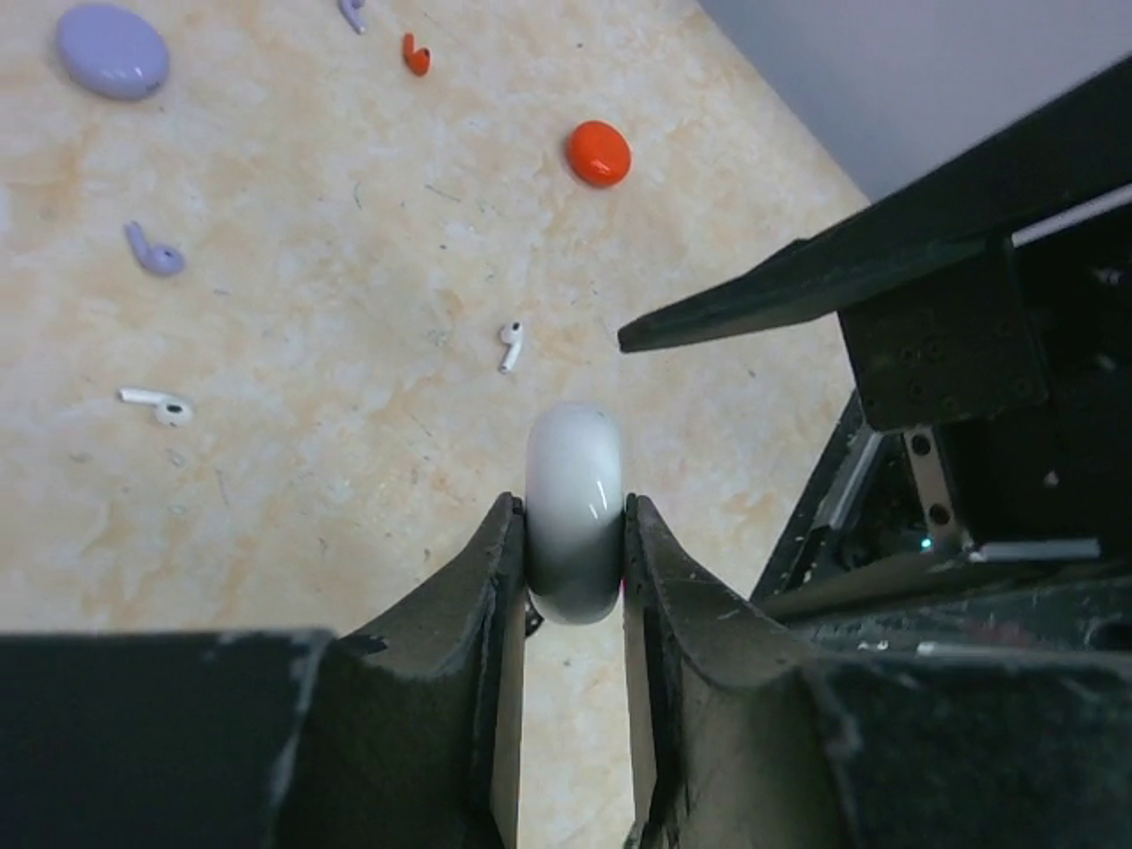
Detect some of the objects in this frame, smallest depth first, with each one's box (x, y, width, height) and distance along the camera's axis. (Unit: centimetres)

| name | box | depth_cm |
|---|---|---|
| white earbud | [119, 387, 76, 41] | 32.8 |
| purple earbud | [126, 221, 60, 55] | 34.2 |
| purple earbud | [55, 4, 115, 97] | 35.0 |
| white earbud | [499, 322, 25, 53] | 42.6 |

